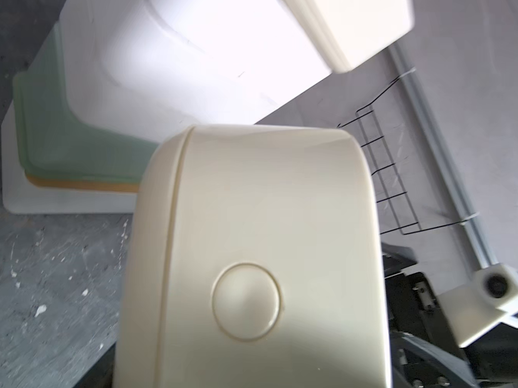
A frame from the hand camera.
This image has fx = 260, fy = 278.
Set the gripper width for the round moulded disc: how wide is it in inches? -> 0.6 inches
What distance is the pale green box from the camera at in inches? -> 9.7 inches
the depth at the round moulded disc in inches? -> 2.3 inches
